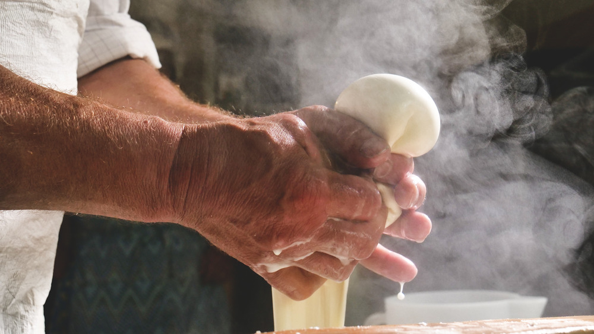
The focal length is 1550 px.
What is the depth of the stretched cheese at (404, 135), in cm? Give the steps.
Opposite edges: (344, 89), (399, 217)
Physical size ≈ 9.0 cm
Size in pixels = √((399 − 344)² + (217 − 89)²) = 139 px
Distance = focal length × physical size ÷ size in pixels = 1550 × 9.0 ÷ 139 = 100.4 cm
